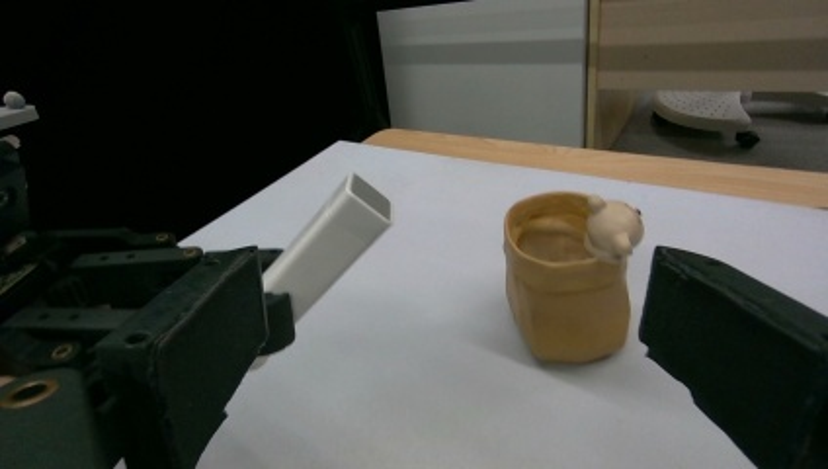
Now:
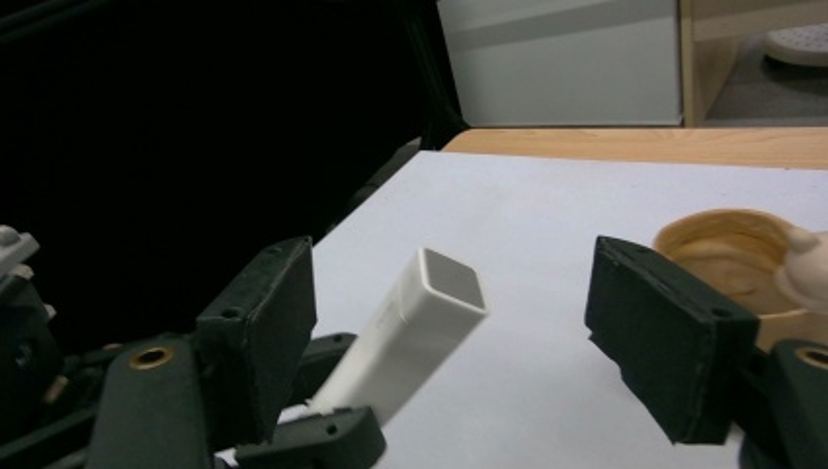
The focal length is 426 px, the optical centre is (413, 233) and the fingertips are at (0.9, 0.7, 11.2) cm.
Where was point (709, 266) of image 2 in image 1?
[553, 241]
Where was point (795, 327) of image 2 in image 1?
[589, 273]
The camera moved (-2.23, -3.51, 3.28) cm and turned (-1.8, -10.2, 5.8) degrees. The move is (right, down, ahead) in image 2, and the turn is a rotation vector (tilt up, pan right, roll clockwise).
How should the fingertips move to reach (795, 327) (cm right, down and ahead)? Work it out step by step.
Match in image 1: (589, 273)
Lens distortion: small
Corrected for the turn = (589, 273) rotated by (1.8, 10.2, -5.8) degrees = (688, 239)
Parallax in x = 688 − 795 = -107 px
Pixels from centre = 688 − 413 = 275 px
Depth = (focal length × move right − pixels from centre × move ahead) / parallax = (426 × (-2.23) − 275 × 3.28) / (-107) = (-949.98 − 902) / (-107) = -1851.98 / (-107) = 17.3 cm
Right of the camera ≈ 15.7 cm
Down from the camera ≈ 3.8 cm
Offset = (right, down, depth) − fingertips = (15.7, 3.8, 17.3) − (0.9, 0.7, 11.2) = (14.8, 3.1, 6.1) cm
Between the fingers? no
